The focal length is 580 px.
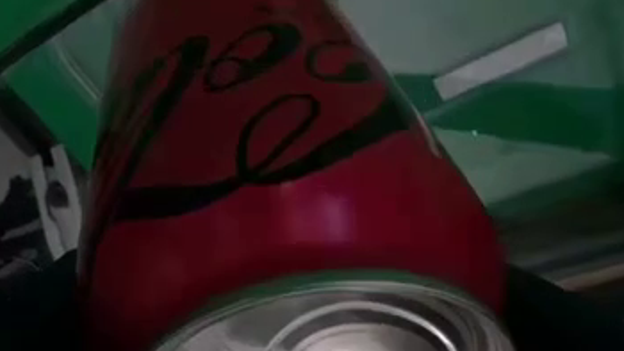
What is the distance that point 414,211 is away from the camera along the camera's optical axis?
0.247 feet

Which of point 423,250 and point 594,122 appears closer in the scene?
point 423,250

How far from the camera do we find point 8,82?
0.192 metres

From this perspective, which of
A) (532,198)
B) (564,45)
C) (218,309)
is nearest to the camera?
(218,309)

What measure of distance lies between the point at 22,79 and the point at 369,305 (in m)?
0.168

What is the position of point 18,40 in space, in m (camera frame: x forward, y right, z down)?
(0.180, -0.097, -0.045)

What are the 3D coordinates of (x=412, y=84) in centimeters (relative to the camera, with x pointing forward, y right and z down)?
(20.1, 3.3, -3.0)

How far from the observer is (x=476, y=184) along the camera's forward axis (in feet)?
0.770

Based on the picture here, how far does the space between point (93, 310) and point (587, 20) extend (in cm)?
17.4

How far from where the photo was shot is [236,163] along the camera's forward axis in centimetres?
7.6

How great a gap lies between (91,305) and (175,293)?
1.4 cm

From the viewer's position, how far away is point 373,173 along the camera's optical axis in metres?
0.076

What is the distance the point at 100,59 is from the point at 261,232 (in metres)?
0.137

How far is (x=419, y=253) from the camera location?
2.88 inches

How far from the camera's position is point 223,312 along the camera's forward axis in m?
0.067

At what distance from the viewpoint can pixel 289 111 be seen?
0.082 m

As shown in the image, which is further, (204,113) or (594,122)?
(594,122)

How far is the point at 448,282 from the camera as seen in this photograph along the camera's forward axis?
7.4cm

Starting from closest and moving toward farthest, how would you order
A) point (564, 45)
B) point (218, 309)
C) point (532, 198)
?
1. point (218, 309)
2. point (564, 45)
3. point (532, 198)

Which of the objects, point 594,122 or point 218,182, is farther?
point 594,122

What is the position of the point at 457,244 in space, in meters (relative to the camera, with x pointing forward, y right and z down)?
(0.076, 0.018, 0.009)
